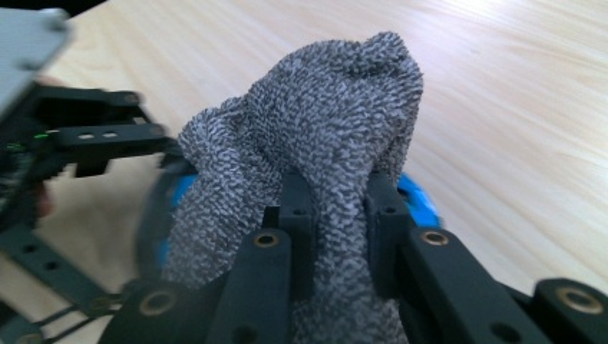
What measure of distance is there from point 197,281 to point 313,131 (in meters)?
0.05

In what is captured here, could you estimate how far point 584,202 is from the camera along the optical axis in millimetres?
169

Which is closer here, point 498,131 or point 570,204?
point 570,204

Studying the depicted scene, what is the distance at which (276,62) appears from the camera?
0.26 metres

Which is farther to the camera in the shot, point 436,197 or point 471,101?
point 471,101

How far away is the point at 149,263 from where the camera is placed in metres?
0.15

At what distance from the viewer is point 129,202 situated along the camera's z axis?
0.20 m

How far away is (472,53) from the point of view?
0.23 m

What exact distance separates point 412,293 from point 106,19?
0.39m

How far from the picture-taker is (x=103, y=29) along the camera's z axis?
12.25 inches

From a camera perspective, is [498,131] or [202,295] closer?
[202,295]

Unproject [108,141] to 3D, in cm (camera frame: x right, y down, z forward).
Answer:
(-9.6, -1.5, 15.2)

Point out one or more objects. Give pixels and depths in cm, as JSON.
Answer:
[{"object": "grey cloth", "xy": [321, 135], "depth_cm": 8.1}]

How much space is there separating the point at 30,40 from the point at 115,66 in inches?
8.05

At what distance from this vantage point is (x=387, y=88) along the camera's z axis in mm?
84

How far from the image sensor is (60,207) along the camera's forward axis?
20.6cm

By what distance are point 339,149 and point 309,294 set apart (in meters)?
0.04

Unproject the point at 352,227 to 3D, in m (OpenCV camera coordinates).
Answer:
(0.011, 0.013, 0.072)
